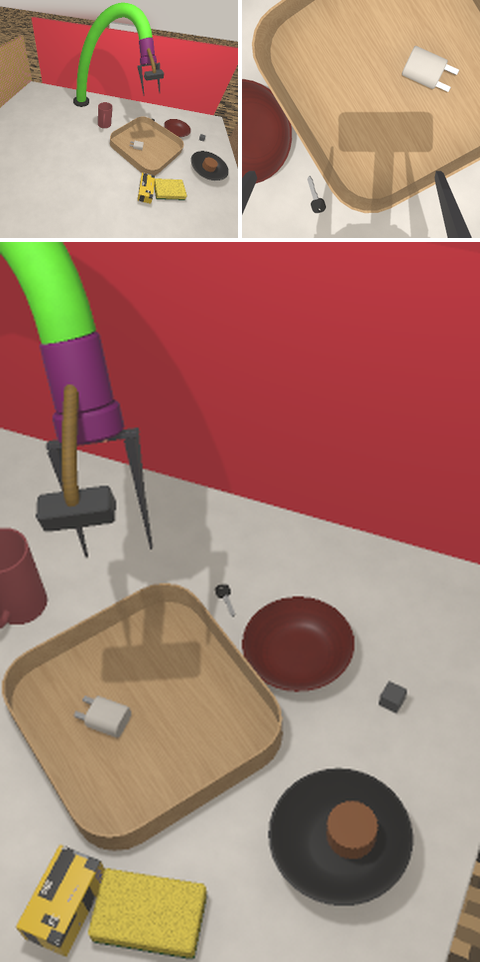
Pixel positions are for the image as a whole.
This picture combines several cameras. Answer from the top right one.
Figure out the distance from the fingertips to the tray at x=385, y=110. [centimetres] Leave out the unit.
23.7
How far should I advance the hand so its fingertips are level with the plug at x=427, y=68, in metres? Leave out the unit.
0.209
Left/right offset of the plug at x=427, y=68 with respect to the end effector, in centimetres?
7.2 to the right
